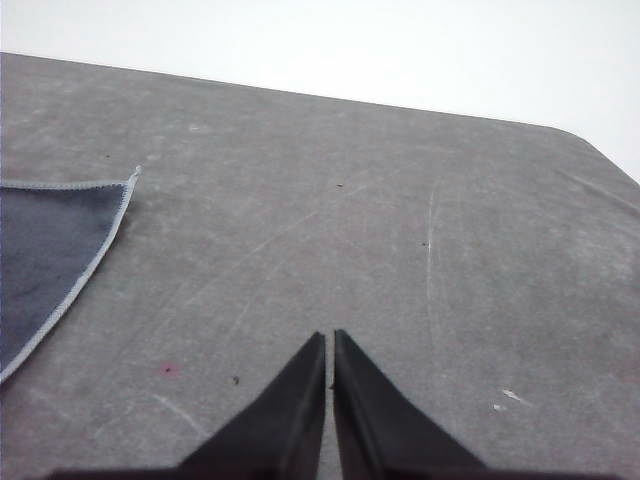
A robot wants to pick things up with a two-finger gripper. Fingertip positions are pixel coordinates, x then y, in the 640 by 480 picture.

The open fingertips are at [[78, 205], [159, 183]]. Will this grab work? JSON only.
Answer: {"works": true}

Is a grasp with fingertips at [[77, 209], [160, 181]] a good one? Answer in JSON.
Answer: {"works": true}

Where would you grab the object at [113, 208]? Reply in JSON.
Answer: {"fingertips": [[89, 202], [148, 184]]}

